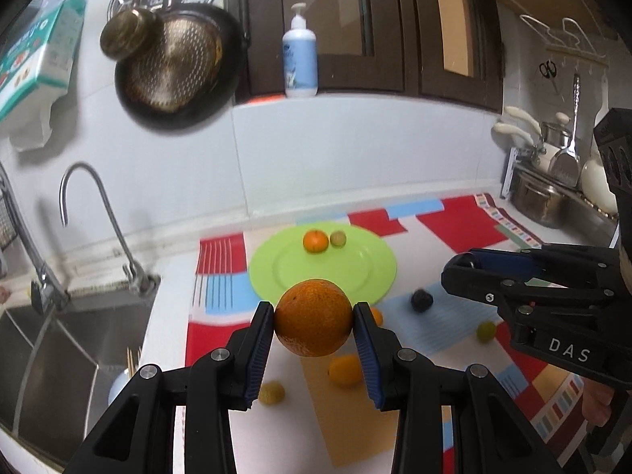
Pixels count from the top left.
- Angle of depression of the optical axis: 33°
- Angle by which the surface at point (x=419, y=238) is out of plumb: 90°
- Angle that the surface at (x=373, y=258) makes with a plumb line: 73°
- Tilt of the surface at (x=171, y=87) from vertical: 4°
